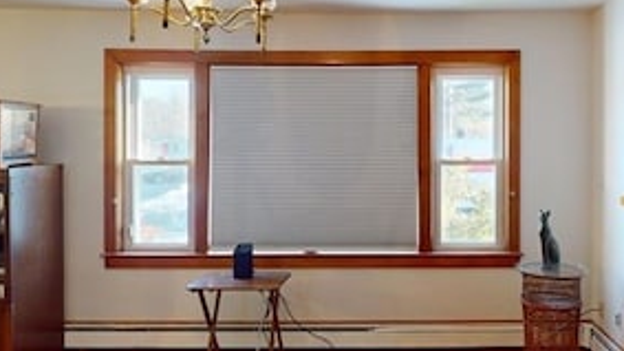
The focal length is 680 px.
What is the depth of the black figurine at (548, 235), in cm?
426.2
